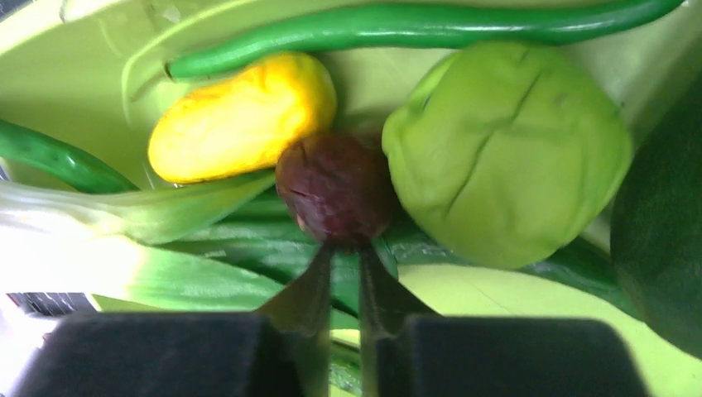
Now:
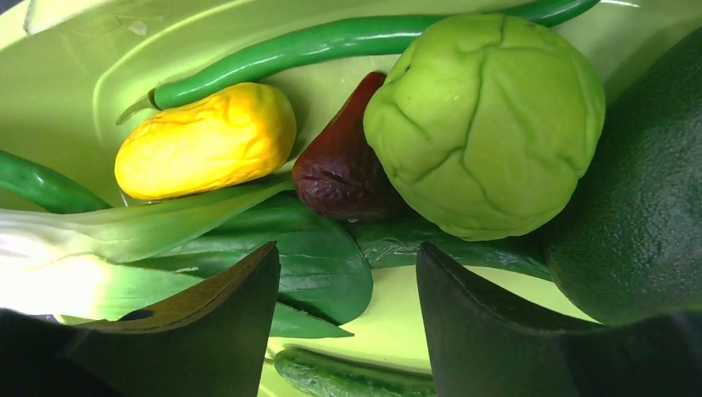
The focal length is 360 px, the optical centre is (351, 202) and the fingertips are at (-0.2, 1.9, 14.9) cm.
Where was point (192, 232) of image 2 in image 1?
[212, 217]
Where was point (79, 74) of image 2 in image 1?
[111, 57]
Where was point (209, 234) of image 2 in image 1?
[236, 219]
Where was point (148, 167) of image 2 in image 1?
[182, 144]
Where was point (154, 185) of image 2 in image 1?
[187, 163]
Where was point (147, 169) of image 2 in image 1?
[181, 147]
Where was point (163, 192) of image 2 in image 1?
[196, 171]
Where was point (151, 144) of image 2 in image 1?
[186, 120]
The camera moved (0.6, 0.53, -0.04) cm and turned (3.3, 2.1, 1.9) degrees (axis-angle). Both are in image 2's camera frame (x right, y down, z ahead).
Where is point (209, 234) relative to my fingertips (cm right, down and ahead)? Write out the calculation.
Match in image 1: (236, 219)
Lens distortion: small, but the parallax is too slight for a reliable depth
Estimated depth ≈ 16.1 cm
Right of the camera = (x - centre x) · depth / focal length = (209 - 351) · 16.1 / 360 = -6.4 cm
Down from the camera = (y - centre y) · depth / focal length = (234 - 202) · 16.1 / 360 = 1.4 cm
Offset = (right, down, depth) - fingertips = (-6.4, 1.4, 16.1) - (-0.2, 1.9, 14.9) = (-6.2, -0.5, 1.2) cm
Between the fingers? no
